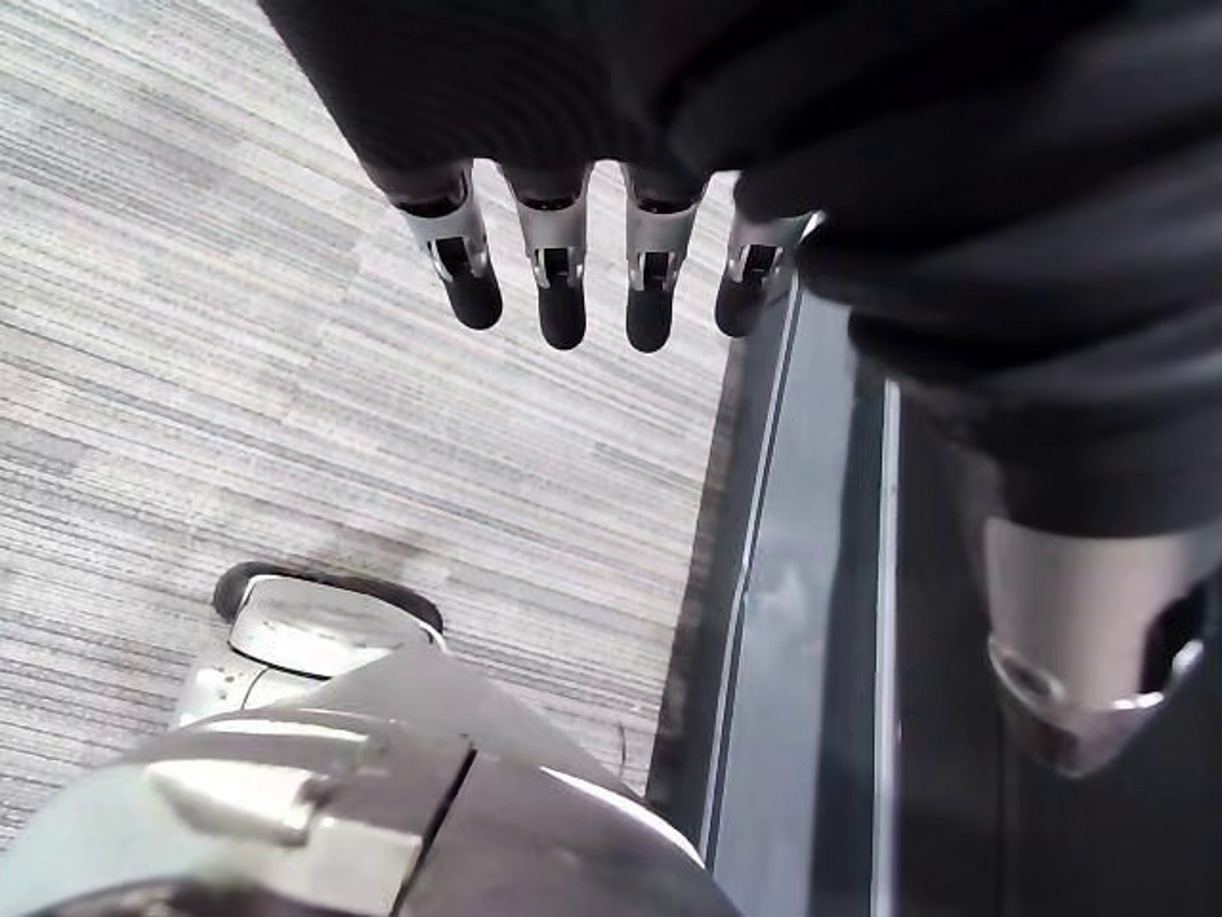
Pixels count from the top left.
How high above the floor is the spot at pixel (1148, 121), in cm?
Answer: Its height is 58.5 cm.
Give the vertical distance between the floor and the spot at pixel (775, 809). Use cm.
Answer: Its height is 13.4 cm.
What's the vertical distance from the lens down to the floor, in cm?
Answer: The camera is at 60.2 cm.
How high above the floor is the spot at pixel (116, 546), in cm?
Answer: Its height is 0.0 cm.
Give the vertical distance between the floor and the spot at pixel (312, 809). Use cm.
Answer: It's 47.5 cm up.
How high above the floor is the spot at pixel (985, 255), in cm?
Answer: It's 57.2 cm up.
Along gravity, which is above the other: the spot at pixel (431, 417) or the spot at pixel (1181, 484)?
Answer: The spot at pixel (1181, 484) is higher.
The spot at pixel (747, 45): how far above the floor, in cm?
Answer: Its height is 56.9 cm.
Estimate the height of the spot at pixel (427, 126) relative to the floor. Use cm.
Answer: Its height is 53.4 cm.
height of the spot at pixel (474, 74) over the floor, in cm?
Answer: It's 54.6 cm up.
